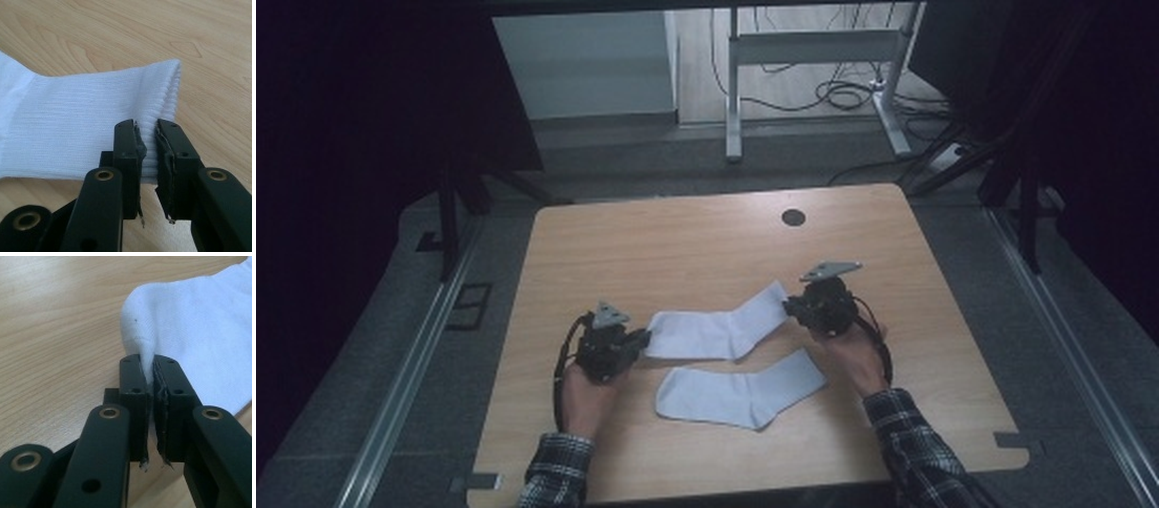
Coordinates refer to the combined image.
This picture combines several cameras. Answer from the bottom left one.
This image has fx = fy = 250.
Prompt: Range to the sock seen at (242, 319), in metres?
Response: 0.167 m

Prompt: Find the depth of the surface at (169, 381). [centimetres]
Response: 8.8 cm

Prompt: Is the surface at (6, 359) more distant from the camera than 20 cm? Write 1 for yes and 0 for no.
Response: 0

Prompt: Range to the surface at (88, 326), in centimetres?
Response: 16.9 cm

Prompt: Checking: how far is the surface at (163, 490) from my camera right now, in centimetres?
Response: 12.3 cm

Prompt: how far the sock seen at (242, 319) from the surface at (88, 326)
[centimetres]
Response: 10.5 cm

